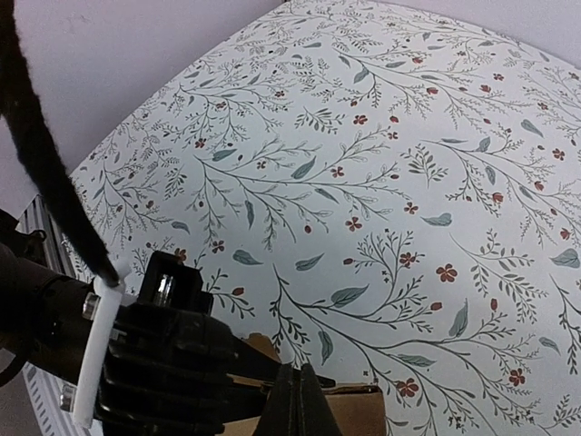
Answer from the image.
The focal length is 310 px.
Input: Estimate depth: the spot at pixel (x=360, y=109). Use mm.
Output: Roughly 347 mm.
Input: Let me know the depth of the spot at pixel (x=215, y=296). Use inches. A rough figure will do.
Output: Around 11 in.
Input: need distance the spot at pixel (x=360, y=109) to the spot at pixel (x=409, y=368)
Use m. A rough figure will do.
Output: roughly 0.28 m
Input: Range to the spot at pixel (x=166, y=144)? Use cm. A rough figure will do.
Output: Its depth is about 42 cm.
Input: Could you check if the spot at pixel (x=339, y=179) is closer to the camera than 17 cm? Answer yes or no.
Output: no
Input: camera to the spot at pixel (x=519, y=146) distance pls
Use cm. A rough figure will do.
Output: 26 cm.
